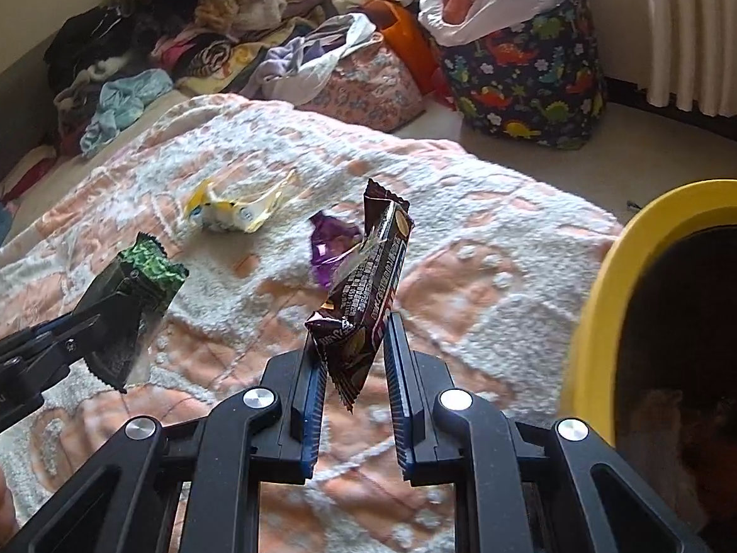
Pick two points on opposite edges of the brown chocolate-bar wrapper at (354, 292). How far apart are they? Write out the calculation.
True size: about 1.9 cm
Edges: (331, 283), (390, 307)
Apparent size = sqrt((390 - 331)^2 + (307 - 283)^2) = 64 px
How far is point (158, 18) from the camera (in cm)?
131.7
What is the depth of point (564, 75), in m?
0.87
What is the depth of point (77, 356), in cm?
12.7
